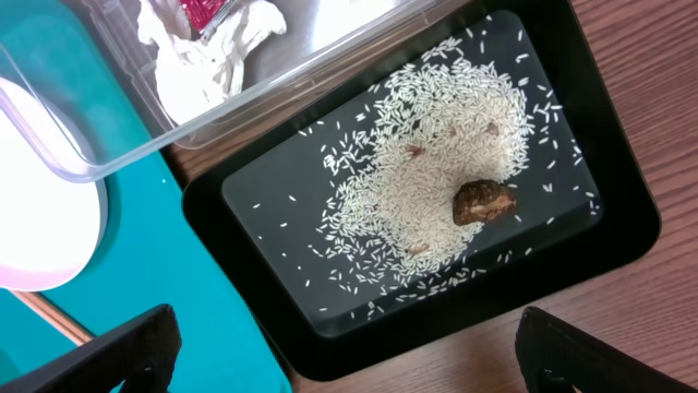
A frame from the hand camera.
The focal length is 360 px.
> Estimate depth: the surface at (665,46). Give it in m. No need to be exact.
0.22
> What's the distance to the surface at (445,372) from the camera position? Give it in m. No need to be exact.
0.31
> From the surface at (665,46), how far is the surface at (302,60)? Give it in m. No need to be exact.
0.23
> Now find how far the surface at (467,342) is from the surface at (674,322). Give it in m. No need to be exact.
0.16
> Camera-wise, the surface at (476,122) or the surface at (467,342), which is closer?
surface at (476,122)
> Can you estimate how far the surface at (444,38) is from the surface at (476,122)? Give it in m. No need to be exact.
0.06
